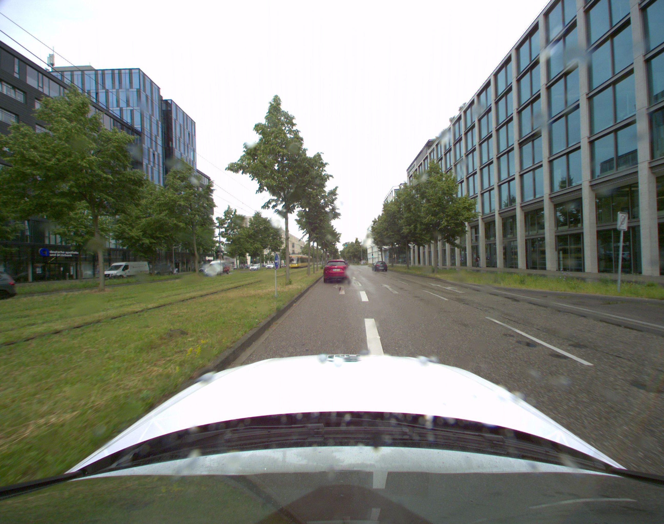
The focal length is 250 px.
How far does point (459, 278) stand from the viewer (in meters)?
17.1

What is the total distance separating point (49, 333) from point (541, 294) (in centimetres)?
1561

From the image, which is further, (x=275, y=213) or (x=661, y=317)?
(x=275, y=213)

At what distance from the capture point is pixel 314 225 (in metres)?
23.5

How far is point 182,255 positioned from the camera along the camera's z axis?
61552 millimetres

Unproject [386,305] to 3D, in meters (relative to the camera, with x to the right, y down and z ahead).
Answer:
(1.74, 1.53, 8.62)

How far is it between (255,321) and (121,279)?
33572mm

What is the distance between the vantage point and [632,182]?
18358 millimetres

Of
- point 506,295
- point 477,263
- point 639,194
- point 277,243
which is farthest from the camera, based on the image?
point 277,243

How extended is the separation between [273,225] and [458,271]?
39.1 meters

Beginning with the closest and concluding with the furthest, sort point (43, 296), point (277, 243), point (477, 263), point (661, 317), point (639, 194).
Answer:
1. point (661, 317)
2. point (43, 296)
3. point (639, 194)
4. point (477, 263)
5. point (277, 243)

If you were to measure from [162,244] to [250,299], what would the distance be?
3101 cm

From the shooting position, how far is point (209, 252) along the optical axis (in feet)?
144

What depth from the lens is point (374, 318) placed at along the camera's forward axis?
6.64 metres

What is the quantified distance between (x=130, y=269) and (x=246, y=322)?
3737cm

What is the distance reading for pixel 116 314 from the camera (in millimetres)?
7586

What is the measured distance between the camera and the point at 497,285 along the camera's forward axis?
526 inches

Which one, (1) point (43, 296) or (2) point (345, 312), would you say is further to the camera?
(1) point (43, 296)

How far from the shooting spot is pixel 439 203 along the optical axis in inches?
848

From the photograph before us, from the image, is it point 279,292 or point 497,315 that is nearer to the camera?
point 497,315

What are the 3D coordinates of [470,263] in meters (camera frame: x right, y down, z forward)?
(20.76, 0.44, 38.56)

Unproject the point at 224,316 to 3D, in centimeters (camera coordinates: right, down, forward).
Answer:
(-285, 141, 630)

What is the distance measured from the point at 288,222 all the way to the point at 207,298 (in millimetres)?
6146
